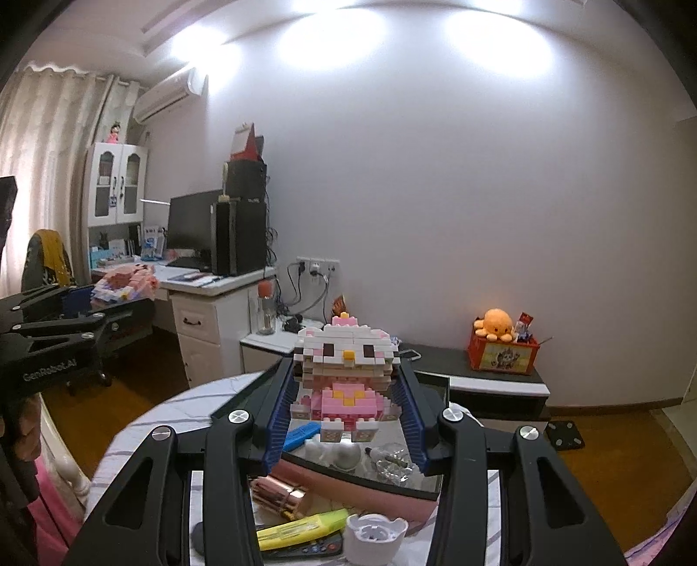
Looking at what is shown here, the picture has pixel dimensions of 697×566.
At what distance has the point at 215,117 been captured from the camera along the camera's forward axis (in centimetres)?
139.8

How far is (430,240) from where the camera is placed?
1246mm

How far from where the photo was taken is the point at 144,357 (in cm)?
170.2

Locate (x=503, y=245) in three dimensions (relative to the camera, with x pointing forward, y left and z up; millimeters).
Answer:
(1140, -791, 260)

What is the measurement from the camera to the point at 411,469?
27.1 centimetres

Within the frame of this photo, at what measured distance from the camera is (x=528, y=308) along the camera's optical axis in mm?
1167

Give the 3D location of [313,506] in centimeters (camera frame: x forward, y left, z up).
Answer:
(23.0, 3.3, -22.8)

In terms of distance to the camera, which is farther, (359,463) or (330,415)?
(359,463)

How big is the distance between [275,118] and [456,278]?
136.3 cm

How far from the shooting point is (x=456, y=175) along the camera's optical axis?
44.30 inches

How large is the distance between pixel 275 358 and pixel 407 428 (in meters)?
1.176

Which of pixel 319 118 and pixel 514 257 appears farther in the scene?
pixel 319 118

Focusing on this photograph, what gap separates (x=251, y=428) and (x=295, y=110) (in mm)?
1646

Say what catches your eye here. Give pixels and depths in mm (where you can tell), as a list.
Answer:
- block cat (346, 379): 99 mm
- white desk (208, 305): 1040 mm
- curtained window (43, 174)
- wooden floor (610, 457)
- bench (143, 429): 283 mm
- highlighter (300, 529)

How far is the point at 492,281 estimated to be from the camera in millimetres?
1199

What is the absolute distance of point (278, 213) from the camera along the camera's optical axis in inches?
56.55

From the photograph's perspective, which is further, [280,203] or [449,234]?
[280,203]

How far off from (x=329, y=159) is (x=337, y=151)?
61 millimetres
